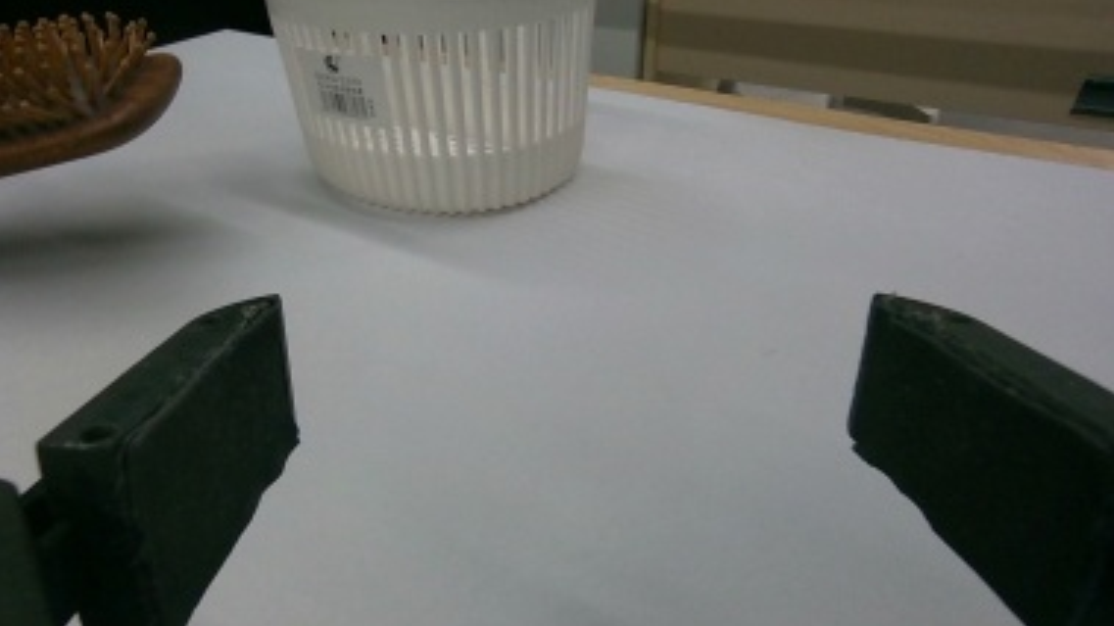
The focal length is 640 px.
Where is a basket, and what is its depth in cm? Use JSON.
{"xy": [433, 33], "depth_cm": 24.3}
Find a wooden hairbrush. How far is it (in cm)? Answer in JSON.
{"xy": [30, 95], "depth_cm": 23.0}
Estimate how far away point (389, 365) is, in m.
0.211
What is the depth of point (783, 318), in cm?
22.5
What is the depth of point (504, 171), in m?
0.285
